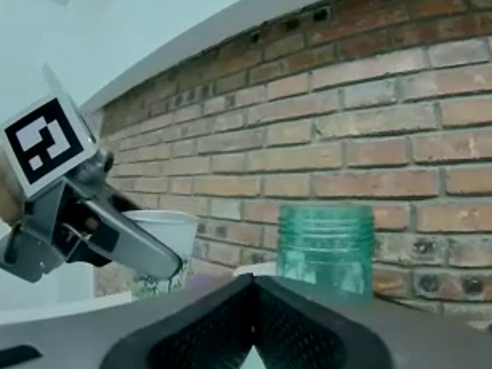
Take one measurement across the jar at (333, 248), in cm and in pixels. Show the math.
Actual size ≈ 5.6 cm
Edges: (278, 245), (373, 251)
Size in pixels = √((373 - 278)² + (251 - 245)²) = 95 px
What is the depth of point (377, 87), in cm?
43.0
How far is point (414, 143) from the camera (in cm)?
37.8
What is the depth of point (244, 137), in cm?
59.8
